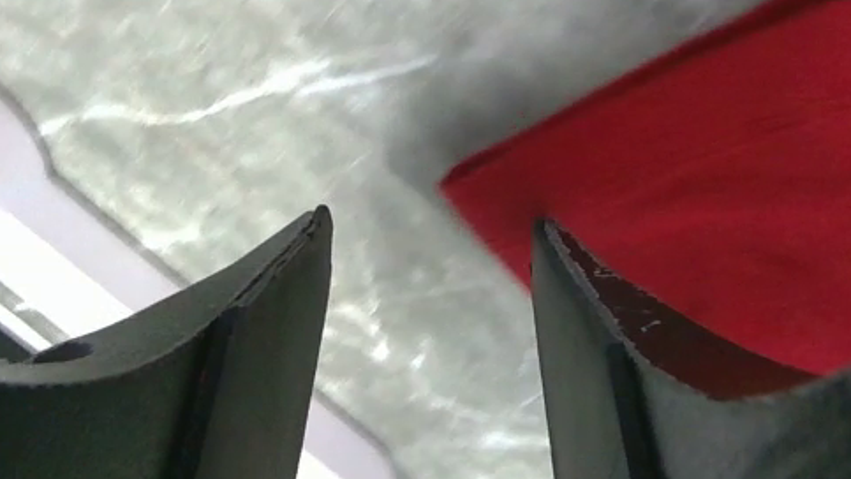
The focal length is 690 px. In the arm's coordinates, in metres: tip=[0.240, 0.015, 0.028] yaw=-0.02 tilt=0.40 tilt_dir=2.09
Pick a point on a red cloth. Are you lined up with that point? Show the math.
Red cloth: at (806, 178)
Spot straight below the gripper: (450, 181)
Offset right in the image ≈ 0.076 m
Offset up in the image ≈ 0.015 m
Image right, in the arm's axes = (cos(yaw), sin(yaw)) = (cos(-0.02), sin(-0.02)) = (1.000, -0.020)
Image up, in the arm's axes = (-sin(yaw), cos(yaw)) = (0.020, 1.000)
Move = offset right * image right + offset up * image up = 0.076 * (1.000, -0.020) + 0.015 * (0.020, 1.000) = (0.076, 0.013) m
Goal = tip + move = (0.240, 0.015) + (0.076, 0.013) = (0.316, 0.028) m
Distance to move = sqrt(0.076^2 + 0.013^2) = 0.077 m
Lined up (within 0.02 m)? 0.077 >= 0.02, so no
